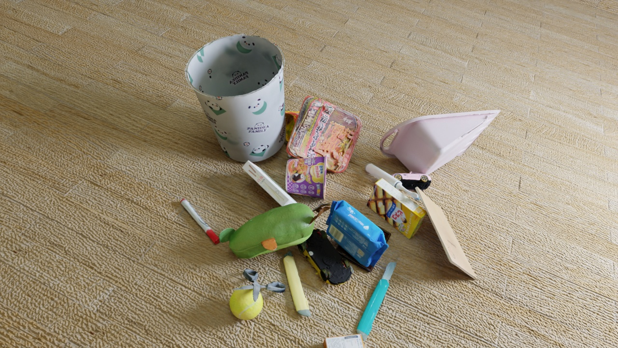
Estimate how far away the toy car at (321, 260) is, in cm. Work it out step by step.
Edges: (309, 237), (344, 282)
Actual size across the line of sight ~ 12.7 cm
Apparent size = sqrt((344 - 309)**2 + (282 - 237)**2) = 57 px
Focal length ~ 440 px
Distance from the camera = focal length * actual size / apparent size = 440 * 12.7 / 57 = 98.0 cm
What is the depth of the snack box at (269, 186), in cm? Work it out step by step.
Edges: (245, 162), (289, 204)
Actual size across the line of sight ~ 14.7 cm
Apparent size = sqrt((289 - 245)**2 + (204 - 162)**2) = 61 px
Distance from the camera = focal length * actual size / apparent size = 440 * 14.7 / 61 = 106.0 cm
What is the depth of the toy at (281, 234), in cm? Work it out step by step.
Edges: (219, 239), (330, 207)
Actual size across the line of sight ~ 24.8 cm
Apparent size = sqrt((330 - 219)**2 + (239 - 207)**2) = 116 px
Distance from the camera = focal length * actual size / apparent size = 440 * 24.8 / 116 = 94.1 cm
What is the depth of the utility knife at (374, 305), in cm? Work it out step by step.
Edges: (392, 261), (361, 337)
Actual size across the line of sight ~ 17.4 cm
Apparent size = sqrt((392 - 361)**2 + (337 - 261)**2) = 82 px
Distance from the camera = focal length * actual size / apparent size = 440 * 17.4 / 82 = 93.4 cm
